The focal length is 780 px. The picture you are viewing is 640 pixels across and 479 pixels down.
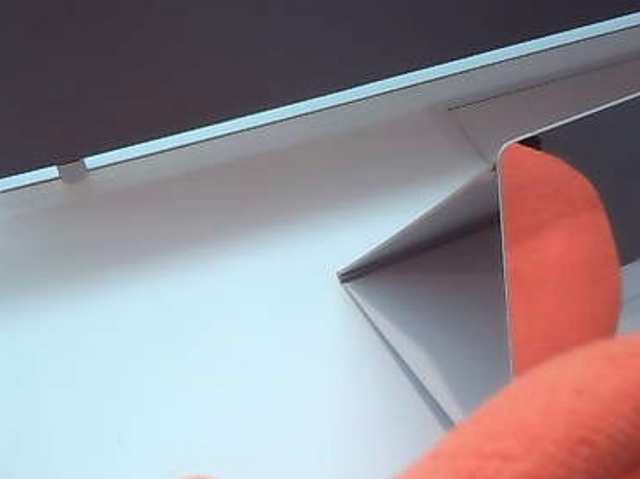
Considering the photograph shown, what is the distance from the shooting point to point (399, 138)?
0.673 m

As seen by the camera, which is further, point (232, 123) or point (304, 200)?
point (232, 123)

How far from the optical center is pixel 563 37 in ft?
2.490

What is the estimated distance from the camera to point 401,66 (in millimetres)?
692

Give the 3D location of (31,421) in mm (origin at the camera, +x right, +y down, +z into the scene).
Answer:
(-186, 117, 487)

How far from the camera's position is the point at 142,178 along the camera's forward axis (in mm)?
654

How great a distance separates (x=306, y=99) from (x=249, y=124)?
0.185 ft

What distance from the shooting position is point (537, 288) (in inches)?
12.94

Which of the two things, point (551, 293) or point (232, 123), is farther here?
point (232, 123)

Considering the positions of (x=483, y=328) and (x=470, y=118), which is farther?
(x=470, y=118)

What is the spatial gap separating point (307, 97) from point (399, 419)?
12.26 inches

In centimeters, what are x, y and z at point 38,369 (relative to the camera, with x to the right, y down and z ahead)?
(-19.1, 8.8, 51.5)

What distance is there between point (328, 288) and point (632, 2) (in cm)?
40.3

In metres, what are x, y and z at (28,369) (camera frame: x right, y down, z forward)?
(-0.198, 0.088, 0.516)

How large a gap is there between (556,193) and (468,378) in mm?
192

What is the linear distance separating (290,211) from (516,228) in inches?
12.15

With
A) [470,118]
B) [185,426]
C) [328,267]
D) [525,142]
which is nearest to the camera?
[525,142]

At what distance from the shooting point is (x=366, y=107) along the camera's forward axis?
2.319 feet

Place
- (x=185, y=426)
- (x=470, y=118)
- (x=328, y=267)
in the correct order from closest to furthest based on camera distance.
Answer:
1. (x=185, y=426)
2. (x=328, y=267)
3. (x=470, y=118)

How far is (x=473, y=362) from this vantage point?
1.634 feet

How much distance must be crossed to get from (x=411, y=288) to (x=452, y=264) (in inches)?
1.47

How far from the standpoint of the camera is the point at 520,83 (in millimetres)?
715

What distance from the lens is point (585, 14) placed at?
28.61 inches
